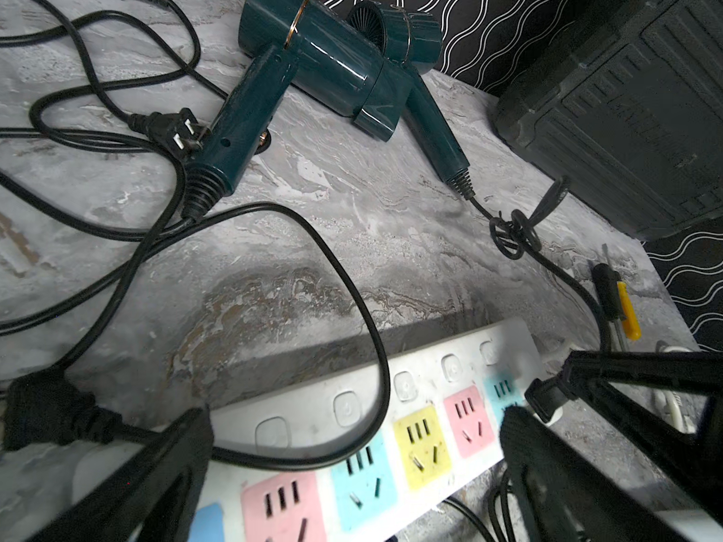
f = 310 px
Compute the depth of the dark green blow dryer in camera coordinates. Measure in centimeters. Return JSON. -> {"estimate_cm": 27.2}
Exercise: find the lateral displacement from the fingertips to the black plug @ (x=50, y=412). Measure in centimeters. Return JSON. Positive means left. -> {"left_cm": 12.5}
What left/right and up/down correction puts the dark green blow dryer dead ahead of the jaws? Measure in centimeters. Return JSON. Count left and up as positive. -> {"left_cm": 0.1, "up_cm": 10.4}
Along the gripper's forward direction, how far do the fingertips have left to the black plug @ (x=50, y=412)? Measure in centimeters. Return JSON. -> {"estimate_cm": 2.2}
